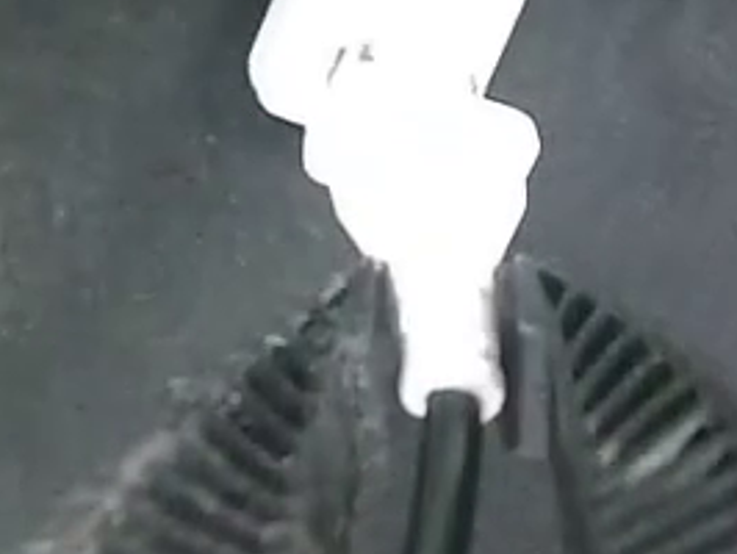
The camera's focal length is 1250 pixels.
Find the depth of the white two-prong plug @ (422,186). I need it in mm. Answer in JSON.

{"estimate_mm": 134}

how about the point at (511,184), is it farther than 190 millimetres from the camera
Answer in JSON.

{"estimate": false}

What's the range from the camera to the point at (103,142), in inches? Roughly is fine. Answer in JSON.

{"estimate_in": 8}

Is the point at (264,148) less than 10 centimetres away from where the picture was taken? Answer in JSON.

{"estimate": false}

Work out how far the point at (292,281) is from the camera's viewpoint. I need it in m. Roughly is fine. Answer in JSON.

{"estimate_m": 0.21}

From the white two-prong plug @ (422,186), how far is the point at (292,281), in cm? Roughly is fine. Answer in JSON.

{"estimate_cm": 7}

